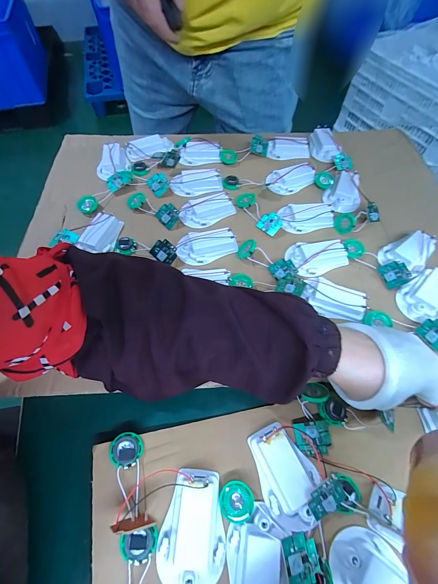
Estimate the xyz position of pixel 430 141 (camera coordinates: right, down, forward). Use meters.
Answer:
(0.709, -0.499, 0.926)

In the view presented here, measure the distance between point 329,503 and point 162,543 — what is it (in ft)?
0.447

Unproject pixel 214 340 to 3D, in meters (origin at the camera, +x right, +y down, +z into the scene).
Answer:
(-0.004, 0.041, 0.217)

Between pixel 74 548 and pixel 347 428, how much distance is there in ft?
0.831

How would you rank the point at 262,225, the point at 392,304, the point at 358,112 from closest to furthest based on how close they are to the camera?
the point at 392,304
the point at 262,225
the point at 358,112

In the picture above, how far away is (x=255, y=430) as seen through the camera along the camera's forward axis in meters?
0.251

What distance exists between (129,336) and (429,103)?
117.1 centimetres

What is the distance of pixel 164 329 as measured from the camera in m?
0.212

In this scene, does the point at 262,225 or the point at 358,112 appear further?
the point at 358,112

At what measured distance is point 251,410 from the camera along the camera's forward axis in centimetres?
26.2

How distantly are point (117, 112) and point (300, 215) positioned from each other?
192.0 centimetres

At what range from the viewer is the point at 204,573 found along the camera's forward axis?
19.3 cm

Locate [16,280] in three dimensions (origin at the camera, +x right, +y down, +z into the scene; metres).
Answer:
(-0.139, -0.007, 0.180)

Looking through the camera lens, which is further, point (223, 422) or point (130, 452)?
point (223, 422)

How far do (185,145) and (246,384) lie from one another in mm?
393

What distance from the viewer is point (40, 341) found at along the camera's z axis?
188mm

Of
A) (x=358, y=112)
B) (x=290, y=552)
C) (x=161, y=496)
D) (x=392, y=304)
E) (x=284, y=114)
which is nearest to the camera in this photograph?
(x=290, y=552)

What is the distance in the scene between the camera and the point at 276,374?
20.9 cm

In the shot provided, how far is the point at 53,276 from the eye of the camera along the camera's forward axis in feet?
0.651

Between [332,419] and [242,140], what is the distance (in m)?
0.466

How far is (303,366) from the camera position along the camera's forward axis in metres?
0.195

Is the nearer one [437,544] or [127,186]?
[437,544]

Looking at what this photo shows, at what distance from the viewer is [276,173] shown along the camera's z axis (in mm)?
427
